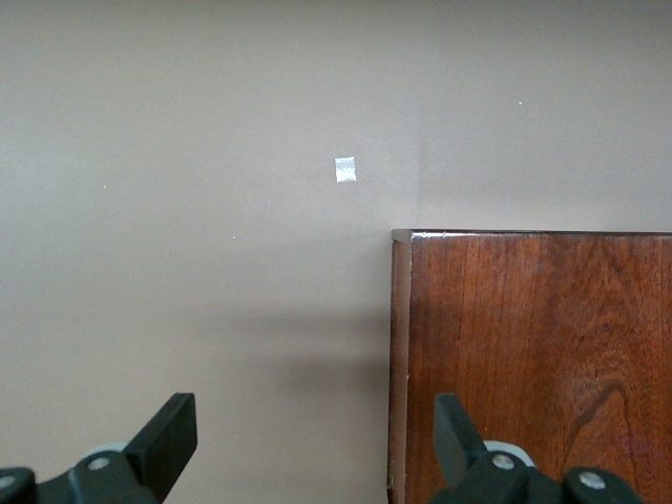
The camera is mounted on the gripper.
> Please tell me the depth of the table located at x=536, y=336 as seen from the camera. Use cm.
About 30.3 cm
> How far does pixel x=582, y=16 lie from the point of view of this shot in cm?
About 48.2 cm
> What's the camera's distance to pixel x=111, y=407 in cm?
About 54.3 cm
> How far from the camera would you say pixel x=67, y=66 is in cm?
About 51.6 cm
